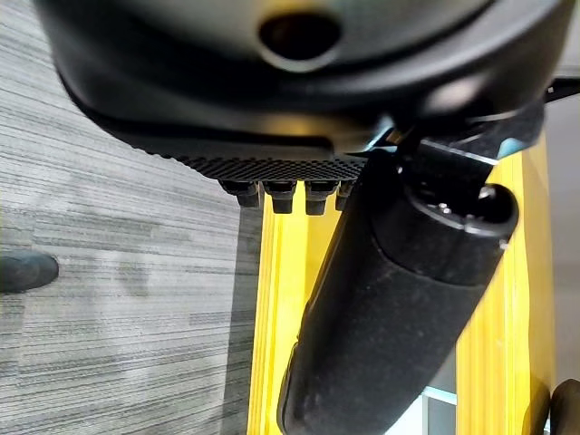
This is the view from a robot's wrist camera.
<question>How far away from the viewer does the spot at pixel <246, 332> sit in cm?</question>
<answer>Its depth is about 72.8 centimeters.</answer>
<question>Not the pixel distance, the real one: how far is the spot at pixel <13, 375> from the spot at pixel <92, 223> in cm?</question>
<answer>roughly 26.8 centimeters</answer>
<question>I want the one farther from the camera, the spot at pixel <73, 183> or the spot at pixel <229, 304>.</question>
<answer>It's the spot at pixel <229, 304>.</answer>
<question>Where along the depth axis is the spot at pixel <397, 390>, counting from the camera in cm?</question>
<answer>It's roughly 7.3 centimeters from the lens.</answer>
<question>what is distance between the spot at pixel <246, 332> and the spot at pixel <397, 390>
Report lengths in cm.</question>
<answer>Roughly 71.6 centimeters in a straight line.</answer>
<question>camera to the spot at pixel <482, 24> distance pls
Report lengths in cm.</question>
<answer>The camera is 4.5 centimeters from the spot at pixel <482, 24>.</answer>
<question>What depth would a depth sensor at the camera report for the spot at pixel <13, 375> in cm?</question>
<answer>Approximately 42.9 centimeters.</answer>
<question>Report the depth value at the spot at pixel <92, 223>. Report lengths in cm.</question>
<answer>About 50.3 centimeters.</answer>
